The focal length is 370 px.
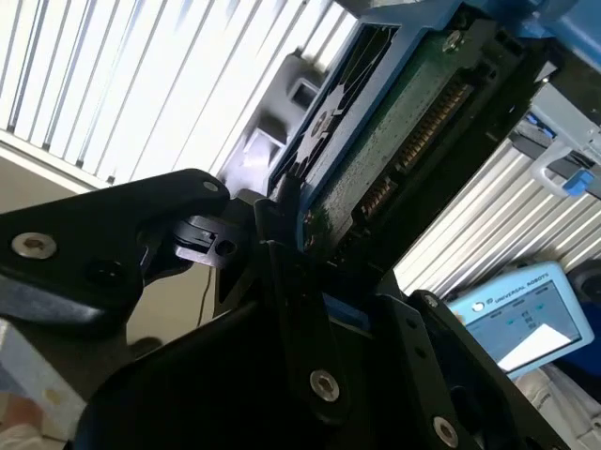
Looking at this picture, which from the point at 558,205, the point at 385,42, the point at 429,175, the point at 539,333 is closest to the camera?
the point at 429,175

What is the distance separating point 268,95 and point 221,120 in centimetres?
6.3

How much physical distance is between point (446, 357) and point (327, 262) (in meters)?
0.043

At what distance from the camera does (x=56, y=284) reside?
59mm

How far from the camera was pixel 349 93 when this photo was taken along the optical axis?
0.141 m

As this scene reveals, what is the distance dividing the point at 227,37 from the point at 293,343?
0.398 meters

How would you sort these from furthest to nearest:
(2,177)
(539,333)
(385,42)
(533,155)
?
(539,333) → (2,177) → (533,155) → (385,42)

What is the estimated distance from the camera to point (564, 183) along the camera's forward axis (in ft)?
1.077

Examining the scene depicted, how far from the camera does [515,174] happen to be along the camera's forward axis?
0.477 m

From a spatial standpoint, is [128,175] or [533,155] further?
[128,175]

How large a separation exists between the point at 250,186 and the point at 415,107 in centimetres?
38.7

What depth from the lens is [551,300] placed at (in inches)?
21.66

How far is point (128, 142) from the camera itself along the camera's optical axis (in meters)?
0.445

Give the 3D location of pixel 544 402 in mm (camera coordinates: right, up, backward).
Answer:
(608, -437, -920)

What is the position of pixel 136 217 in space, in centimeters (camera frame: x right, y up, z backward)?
(-3.6, 0.2, -8.1)

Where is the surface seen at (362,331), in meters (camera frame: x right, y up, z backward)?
(0.016, -0.027, -0.096)

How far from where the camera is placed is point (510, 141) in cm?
45.1

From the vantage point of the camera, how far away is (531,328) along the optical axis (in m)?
0.578

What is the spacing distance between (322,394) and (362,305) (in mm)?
47

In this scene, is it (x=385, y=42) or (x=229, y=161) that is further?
(x=229, y=161)

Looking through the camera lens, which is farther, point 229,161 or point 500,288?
point 500,288

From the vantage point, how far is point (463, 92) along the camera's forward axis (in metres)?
0.085

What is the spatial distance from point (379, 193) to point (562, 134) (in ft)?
0.868
